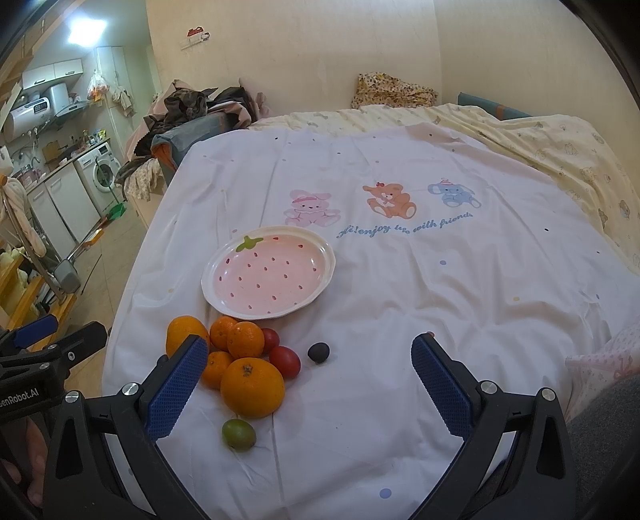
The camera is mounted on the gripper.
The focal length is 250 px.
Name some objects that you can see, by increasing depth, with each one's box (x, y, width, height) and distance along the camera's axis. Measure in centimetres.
1. green fruit: [222, 419, 34, 32]; 17.3 cm
2. orange fruit: [220, 357, 65, 61]; 19.6 cm
3. orange fruit: [227, 322, 37, 37]; 23.9 cm
4. orange fruit: [201, 351, 33, 39]; 24.0 cm
5. red tomato: [269, 346, 32, 32]; 24.2 cm
6. orange fruit: [166, 316, 44, 41]; 24.7 cm
7. black round fruit: [308, 342, 22, 22]; 25.3 cm
8. red tomato: [262, 328, 18, 26]; 26.7 cm
9. orange fruit: [209, 316, 29, 35]; 26.8 cm
10. pink strawberry plate: [202, 226, 134, 94]; 37.8 cm
11. pile of clothes: [116, 80, 143, 121]; 74.5 cm
12. green dustpan: [107, 188, 19, 33]; 198.5 cm

